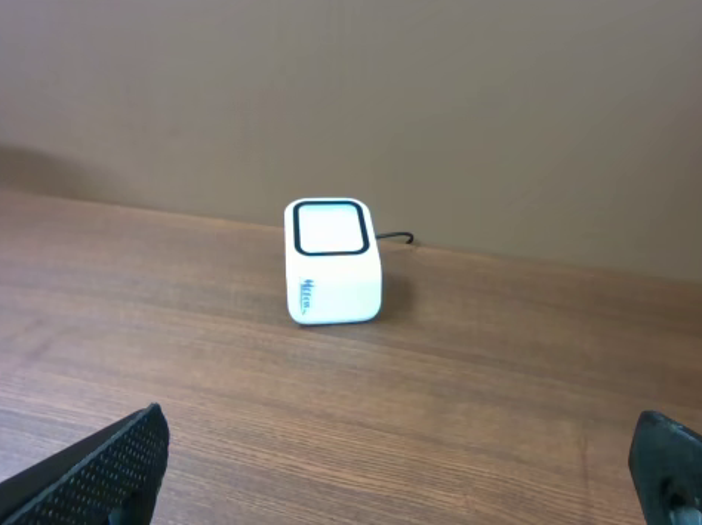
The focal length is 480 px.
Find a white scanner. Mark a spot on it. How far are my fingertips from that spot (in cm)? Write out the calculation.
Where the fingertips would meet: pixel (398, 433), depth ≈ 9.5 cm
White scanner: pixel (333, 261), depth ≈ 44.8 cm
Forward = object depth - fingertip depth = 44.8 - 9.5 = 35.3 cm
Right of the fingertips ≈ -6.1 cm
Down from the fingertips ≈ -3.1 cm
Straight-line distance = √(forward² + right² + down²) = √(35.3² + (-6.1)² + (-3.1)²) = 36.0 cm
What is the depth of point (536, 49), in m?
0.521
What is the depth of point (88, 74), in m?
0.647
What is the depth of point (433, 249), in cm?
63.2
